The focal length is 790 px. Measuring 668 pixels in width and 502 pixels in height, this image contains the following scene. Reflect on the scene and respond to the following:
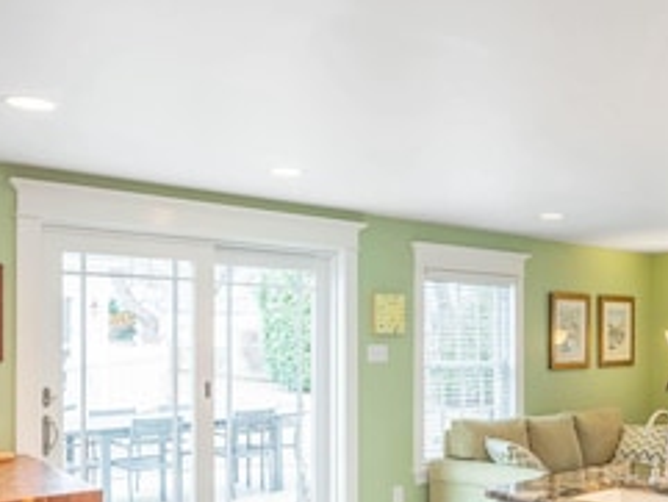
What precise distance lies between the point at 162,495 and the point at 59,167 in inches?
69.0

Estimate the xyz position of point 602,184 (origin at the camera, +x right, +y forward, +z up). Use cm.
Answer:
(142, 402, 34)

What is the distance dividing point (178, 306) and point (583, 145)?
7.71 feet

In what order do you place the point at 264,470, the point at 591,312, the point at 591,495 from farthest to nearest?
the point at 591,312, the point at 264,470, the point at 591,495

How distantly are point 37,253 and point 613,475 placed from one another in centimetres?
282

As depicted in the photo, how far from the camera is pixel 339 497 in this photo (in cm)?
487

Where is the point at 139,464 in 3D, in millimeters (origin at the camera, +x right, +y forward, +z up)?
(-1001, 4294, -1153)

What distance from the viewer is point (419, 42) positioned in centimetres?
226

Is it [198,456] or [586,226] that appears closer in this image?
[198,456]

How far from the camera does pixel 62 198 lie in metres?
4.07

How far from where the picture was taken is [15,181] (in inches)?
156

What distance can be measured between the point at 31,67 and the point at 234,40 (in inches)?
27.6

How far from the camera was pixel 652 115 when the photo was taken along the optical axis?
2.81 meters

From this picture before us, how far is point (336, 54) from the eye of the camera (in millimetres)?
2384

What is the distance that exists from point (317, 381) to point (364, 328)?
1.46ft

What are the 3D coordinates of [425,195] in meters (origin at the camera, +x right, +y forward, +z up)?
(0.53, 4.44, 0.29)

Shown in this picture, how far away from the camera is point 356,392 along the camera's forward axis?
4.89 meters

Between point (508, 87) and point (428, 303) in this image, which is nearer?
point (508, 87)

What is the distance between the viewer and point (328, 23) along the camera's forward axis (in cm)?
217

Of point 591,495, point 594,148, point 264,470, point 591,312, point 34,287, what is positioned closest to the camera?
point 591,495

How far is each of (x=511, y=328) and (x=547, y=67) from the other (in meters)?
3.71

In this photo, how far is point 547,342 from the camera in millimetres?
6072

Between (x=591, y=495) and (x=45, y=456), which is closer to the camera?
(x=591, y=495)
